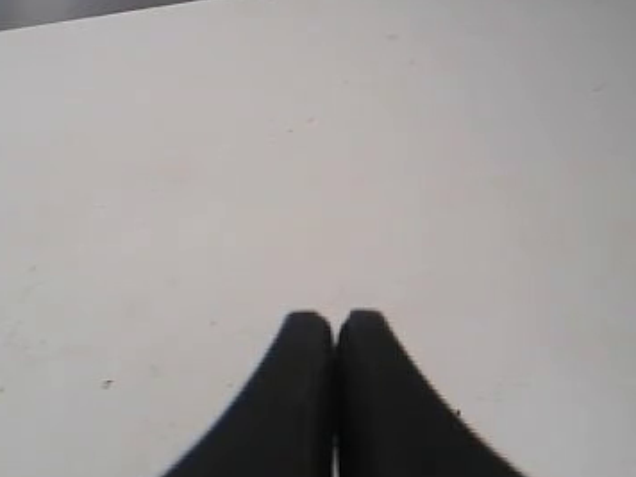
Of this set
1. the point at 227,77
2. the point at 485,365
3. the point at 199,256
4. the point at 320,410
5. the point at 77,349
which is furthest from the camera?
the point at 227,77

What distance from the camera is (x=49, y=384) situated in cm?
37.7

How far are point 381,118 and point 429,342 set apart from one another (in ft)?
0.58

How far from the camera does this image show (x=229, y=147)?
50.1 cm

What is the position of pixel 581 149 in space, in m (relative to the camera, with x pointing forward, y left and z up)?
(0.453, -0.136, 0.046)

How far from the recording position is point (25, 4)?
830 mm

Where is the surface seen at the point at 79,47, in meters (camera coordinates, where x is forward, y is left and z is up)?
(0.631, 0.172, 0.138)

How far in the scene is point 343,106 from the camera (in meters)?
0.52

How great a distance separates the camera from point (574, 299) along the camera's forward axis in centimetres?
37.3

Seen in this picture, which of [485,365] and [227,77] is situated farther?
[227,77]

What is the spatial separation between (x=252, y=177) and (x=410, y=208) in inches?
3.60

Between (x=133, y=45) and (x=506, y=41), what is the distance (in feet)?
0.86

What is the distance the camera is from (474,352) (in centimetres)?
35.9

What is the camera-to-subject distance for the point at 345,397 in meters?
0.10

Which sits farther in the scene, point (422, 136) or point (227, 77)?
point (227, 77)

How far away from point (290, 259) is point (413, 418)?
0.33m

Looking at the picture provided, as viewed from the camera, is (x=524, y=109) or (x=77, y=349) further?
(x=524, y=109)

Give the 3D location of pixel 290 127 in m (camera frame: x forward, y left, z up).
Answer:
(0.509, 0.016, 0.065)

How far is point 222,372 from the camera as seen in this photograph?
1.210 feet

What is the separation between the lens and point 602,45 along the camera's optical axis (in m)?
0.53

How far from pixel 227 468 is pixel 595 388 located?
11.23 inches

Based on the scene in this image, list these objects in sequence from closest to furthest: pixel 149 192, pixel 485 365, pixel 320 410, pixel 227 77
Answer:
1. pixel 320 410
2. pixel 485 365
3. pixel 149 192
4. pixel 227 77

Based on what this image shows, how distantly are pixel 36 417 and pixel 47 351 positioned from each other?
3.7 cm
